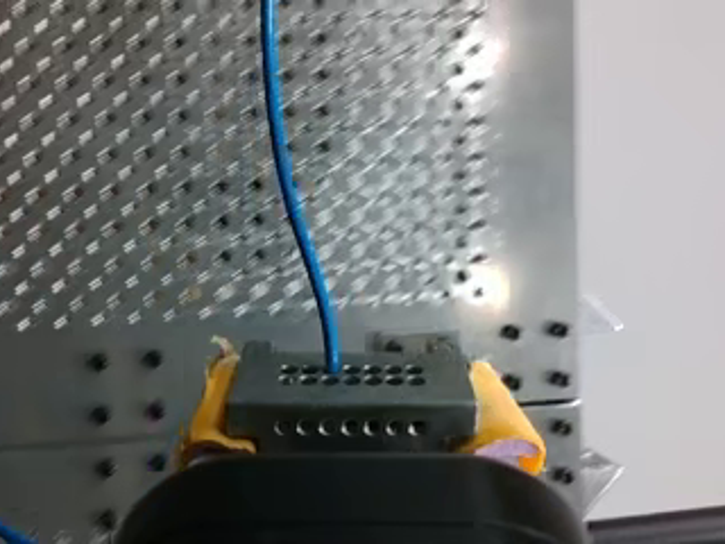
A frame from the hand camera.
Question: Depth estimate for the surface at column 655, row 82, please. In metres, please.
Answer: It's 0.431 m away.

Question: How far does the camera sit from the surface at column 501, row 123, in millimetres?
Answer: It's about 409 mm away.

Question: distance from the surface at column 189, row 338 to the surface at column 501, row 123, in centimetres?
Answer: Just about 22.2 cm.

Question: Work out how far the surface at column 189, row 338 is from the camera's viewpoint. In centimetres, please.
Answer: It's roughly 38.9 cm from the lens.

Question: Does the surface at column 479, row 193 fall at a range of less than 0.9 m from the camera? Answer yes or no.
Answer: Yes.

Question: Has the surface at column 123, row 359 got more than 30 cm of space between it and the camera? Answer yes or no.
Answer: Yes.

